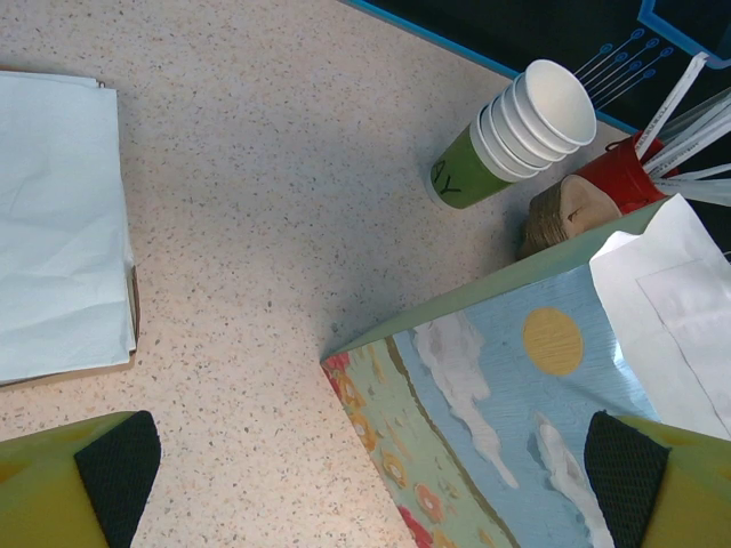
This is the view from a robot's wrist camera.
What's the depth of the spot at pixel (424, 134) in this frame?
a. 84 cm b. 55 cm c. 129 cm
b
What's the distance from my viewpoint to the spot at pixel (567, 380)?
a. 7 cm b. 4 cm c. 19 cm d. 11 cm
c
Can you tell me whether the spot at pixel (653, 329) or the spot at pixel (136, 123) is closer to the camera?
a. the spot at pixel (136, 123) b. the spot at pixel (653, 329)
b
